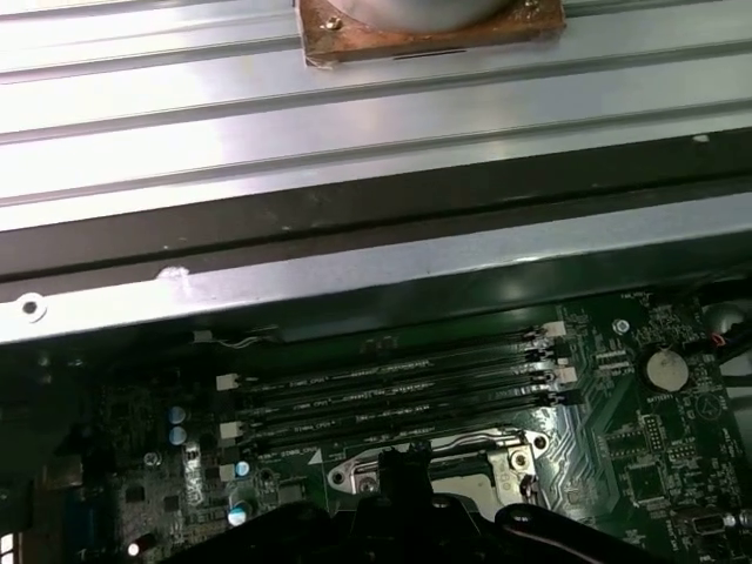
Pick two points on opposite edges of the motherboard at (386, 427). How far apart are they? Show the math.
Physical size ~ 30.0 cm
Opposite edges: (102, 429), (736, 426)
Apparent size = sqrt((736 - 102)**2 + (429 - 426)**2) = 634 px
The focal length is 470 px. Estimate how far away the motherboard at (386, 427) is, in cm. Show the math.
Distance from the camera = focal length * physical size / apparent size = 470 * 30.0 / 634 = 22.2 cm
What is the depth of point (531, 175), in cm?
8.0
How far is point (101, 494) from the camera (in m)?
0.21
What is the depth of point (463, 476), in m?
0.21
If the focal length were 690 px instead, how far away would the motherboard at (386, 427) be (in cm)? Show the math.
Distance from the camera = focal length * physical size / apparent size = 690 * 30.0 / 634 = 32.6 cm
